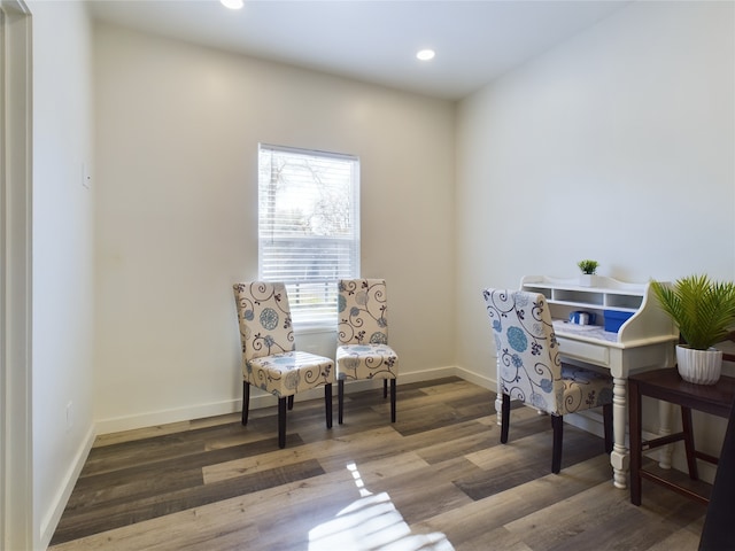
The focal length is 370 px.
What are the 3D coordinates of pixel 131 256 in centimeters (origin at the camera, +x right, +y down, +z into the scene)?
(-165, -13, 256)

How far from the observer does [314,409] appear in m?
2.95

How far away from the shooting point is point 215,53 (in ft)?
9.14

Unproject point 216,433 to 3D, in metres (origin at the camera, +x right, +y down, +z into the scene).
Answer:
(-1.04, 1.08, 2.53)

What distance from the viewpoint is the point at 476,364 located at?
3541 mm

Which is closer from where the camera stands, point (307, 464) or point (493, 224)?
point (307, 464)

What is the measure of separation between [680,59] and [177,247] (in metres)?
3.36

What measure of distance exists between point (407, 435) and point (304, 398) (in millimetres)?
1018

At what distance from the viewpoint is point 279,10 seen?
2375 mm

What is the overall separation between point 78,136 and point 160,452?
1.93 metres

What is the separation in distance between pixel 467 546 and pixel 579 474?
3.03ft

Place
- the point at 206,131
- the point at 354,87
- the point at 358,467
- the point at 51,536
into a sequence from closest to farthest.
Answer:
the point at 51,536 → the point at 358,467 → the point at 206,131 → the point at 354,87

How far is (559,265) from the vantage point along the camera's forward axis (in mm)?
2760

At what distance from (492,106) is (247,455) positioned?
3.41 metres

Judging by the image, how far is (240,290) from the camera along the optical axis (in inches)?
105

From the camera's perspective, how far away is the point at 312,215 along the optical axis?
10.4ft

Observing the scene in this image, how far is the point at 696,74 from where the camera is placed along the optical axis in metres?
2.01

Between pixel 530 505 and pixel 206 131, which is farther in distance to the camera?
pixel 206 131

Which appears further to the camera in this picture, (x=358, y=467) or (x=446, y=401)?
(x=446, y=401)

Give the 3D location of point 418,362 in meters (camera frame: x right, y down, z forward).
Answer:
(0.50, 0.86, 3.63)

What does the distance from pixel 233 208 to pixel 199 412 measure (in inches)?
61.8

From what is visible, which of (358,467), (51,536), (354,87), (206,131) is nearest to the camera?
(51,536)

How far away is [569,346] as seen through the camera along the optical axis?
2.17m
